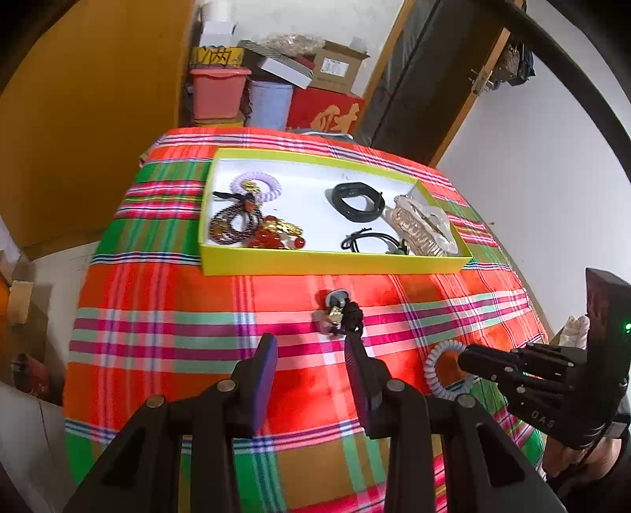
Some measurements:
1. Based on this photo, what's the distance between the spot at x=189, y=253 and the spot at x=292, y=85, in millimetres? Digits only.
948
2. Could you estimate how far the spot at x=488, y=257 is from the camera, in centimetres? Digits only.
32.0
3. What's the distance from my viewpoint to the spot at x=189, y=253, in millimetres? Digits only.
179
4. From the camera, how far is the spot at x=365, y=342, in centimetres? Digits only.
17.8
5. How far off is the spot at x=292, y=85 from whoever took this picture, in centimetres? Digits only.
75.6
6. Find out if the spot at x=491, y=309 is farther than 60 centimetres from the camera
No
